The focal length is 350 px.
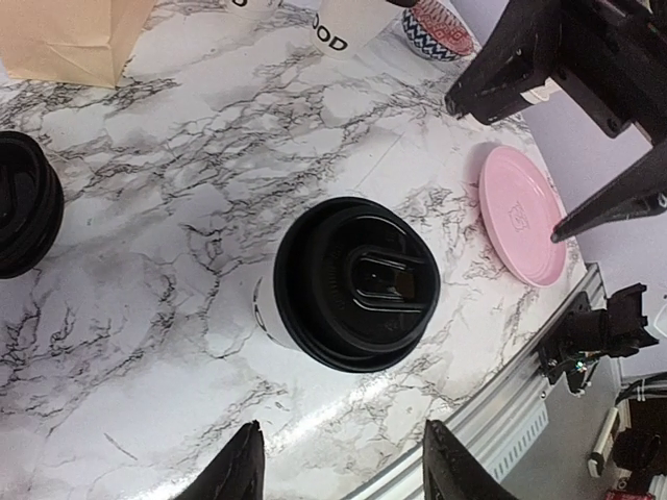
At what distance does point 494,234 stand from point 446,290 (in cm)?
9.4

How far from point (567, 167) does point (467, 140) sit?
0.286m

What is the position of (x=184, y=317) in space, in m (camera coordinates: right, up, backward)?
(-0.109, -0.042, -0.229)

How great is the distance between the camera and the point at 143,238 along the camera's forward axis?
8.90 inches

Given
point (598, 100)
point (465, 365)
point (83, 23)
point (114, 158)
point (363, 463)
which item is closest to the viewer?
point (598, 100)

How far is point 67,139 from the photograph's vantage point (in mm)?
208

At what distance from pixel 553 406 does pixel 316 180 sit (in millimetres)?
443

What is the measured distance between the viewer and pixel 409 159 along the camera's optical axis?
0.367 meters

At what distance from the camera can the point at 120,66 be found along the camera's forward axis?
0.749ft

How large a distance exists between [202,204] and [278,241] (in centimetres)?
6.7

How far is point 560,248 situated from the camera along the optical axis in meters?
0.458

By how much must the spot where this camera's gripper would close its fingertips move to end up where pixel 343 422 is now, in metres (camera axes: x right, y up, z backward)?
(0.002, -0.081, -0.171)

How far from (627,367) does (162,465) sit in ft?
2.692

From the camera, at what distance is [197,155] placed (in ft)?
0.850

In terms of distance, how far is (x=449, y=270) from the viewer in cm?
35.6

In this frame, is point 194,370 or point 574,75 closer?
point 574,75

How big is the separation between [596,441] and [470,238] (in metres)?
0.487

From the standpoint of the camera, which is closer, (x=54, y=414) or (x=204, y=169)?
(x=54, y=414)

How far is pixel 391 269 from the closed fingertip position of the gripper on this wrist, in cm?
9.4

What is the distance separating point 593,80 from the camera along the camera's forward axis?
0.128 m

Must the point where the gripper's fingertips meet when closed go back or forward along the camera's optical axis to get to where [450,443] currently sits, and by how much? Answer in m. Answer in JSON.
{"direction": "back", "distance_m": 0.017}

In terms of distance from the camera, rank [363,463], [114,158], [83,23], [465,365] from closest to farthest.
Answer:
[83,23]
[114,158]
[363,463]
[465,365]

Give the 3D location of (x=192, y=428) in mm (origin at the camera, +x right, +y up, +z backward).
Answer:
(-103, -120, -211)

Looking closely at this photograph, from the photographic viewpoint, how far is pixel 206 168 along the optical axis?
0.855 feet

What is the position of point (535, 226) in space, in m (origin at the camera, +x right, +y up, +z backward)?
(0.282, 0.044, -0.456)

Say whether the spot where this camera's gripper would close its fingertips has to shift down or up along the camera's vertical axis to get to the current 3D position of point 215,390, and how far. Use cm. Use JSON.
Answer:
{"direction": "down", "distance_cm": 4.1}

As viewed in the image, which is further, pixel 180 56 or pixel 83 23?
pixel 180 56
